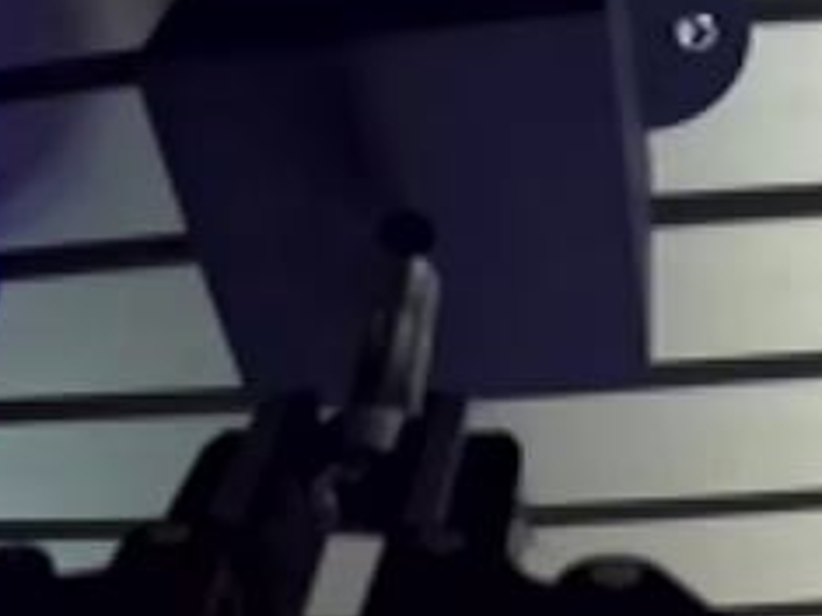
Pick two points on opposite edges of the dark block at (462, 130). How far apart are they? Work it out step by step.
True size: about 7.6 cm
Endpoints: (165, 159), (639, 113)
Apparent size = sqrt((639 - 165)^2 + (159 - 113)^2) = 476 px
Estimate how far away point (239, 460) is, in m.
0.153
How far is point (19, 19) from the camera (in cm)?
26.8
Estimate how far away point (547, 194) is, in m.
0.212
